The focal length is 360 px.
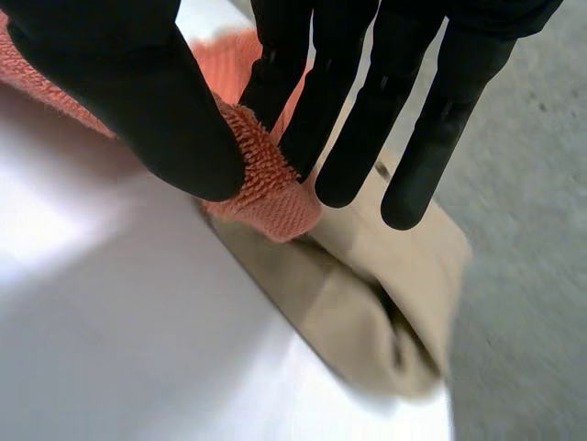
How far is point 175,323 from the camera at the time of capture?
16.0cm

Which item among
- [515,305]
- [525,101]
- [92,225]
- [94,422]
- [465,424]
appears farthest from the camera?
[465,424]

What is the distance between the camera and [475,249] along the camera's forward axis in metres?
0.641

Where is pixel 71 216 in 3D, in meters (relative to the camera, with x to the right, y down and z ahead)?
(-0.094, 0.000, 0.155)

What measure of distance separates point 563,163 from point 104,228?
2.069ft

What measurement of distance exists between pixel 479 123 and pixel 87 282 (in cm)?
58.1

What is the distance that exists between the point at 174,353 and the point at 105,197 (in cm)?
7.9

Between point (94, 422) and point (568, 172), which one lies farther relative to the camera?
point (568, 172)

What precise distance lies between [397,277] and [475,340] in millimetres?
645

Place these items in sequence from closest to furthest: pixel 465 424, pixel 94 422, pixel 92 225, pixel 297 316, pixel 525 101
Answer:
pixel 94 422, pixel 92 225, pixel 297 316, pixel 525 101, pixel 465 424

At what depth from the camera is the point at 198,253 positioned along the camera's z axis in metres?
0.188

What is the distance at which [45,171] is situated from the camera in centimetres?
15.7

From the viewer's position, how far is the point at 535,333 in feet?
2.204

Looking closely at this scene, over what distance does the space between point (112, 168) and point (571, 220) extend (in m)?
0.664

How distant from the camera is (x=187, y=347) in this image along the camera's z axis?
0.516 feet

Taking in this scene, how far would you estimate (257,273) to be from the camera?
0.205 m

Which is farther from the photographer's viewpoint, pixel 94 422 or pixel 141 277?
pixel 141 277

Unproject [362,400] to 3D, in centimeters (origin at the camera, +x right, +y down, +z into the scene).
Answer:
(4.1, 10.4, 20.4)

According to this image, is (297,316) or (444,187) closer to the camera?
(297,316)

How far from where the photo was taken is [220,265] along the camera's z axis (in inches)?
7.59

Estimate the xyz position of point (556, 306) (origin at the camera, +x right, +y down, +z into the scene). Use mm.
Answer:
(472, 158, 635)

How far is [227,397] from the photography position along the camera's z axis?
0.514 feet

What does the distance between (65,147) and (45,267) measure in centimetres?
6.3
